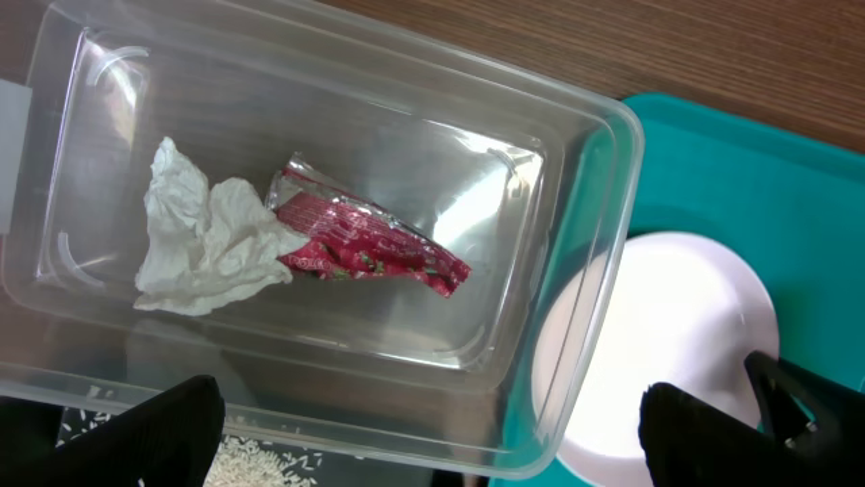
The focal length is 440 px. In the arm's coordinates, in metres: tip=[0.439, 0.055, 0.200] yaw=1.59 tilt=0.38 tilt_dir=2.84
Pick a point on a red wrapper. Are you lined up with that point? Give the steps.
Red wrapper: at (365, 245)
Where the gripper would land: (396, 274)
Offset right in the image ≈ -0.018 m
Offset up in the image ≈ 0.017 m
Image right, in the arm's axes = (cos(yaw), sin(yaw)) = (cos(1.59), sin(1.59)) = (-0.019, 1.000)
Image up, in the arm's axes = (-sin(yaw), cos(yaw)) = (-1.000, -0.019)
Move = offset right × image right + offset up × image up = -0.018 × (-0.019, 1.000) + 0.017 × (-1.000, -0.019) = (-0.017, -0.018) m
Target = tip + move = (0.439, 0.055) + (-0.017, -0.018) = (0.422, 0.037) m
Length of the move = √((-0.017)² + (-0.018)²) = 0.025 m
Lined up (within 0.02 m)? 0.025 ≥ 0.02, so no
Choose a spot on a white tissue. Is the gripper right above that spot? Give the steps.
White tissue: at (220, 238)
Where the gripper would land: (396, 274)
Offset right in the image ≈ -0.096 m
Offset up in the image ≈ 0.023 m
Image right, in the arm's axes = (cos(yaw), sin(yaw)) = (cos(1.59), sin(1.59)) = (-0.019, 1.000)
Image up, in the arm's axes = (-sin(yaw), cos(yaw)) = (-1.000, -0.019)
Move = offset right × image right + offset up × image up = -0.096 × (-0.019, 1.000) + 0.023 × (-1.000, -0.019) = (-0.021, -0.096) m
Target = tip + move = (0.439, 0.055) + (-0.021, -0.096) = (0.418, -0.041) m
Length of the move = √((-0.021)² + (-0.096)²) = 0.098 m
Lined up (within 0.02 m)? 0.098 ≥ 0.02, so no
